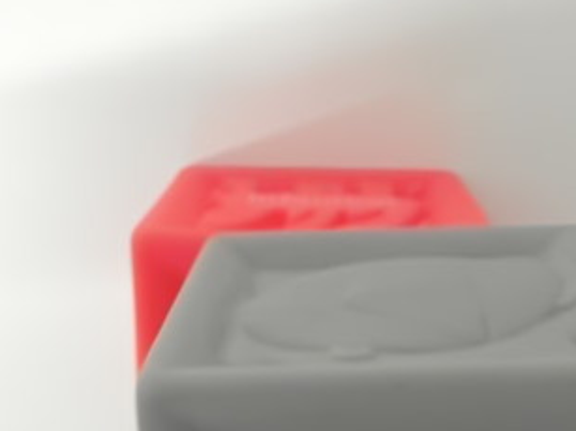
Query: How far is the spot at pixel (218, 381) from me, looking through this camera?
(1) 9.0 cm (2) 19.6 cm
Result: 1
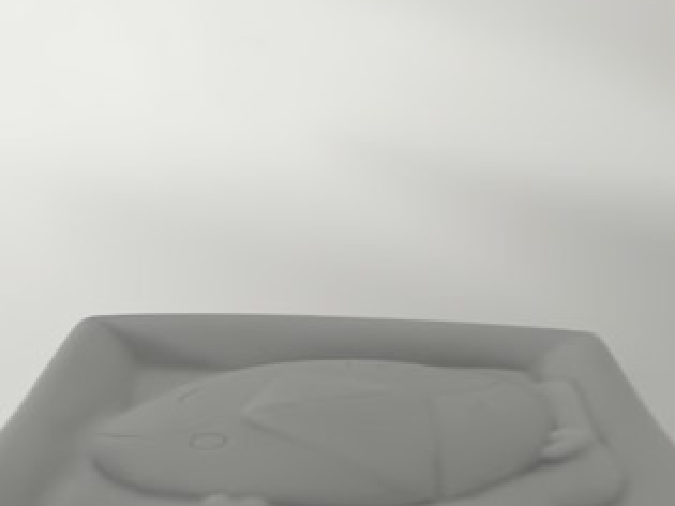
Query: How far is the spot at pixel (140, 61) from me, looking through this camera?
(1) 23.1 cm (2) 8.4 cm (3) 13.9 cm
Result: 1
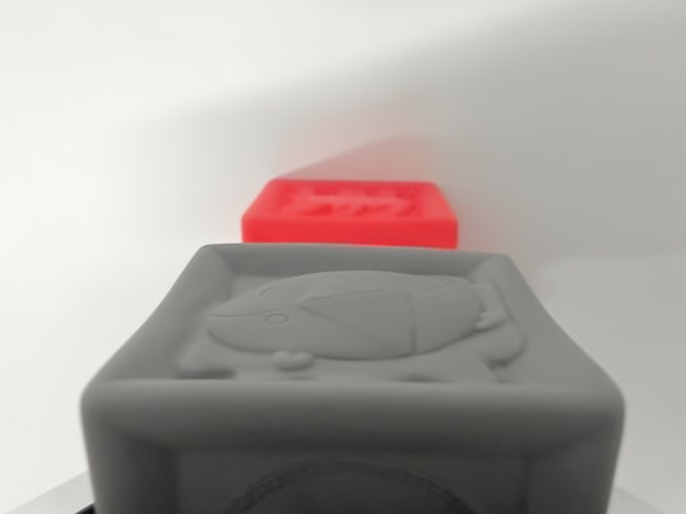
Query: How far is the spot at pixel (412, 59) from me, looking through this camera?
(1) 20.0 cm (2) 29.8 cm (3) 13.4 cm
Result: 1
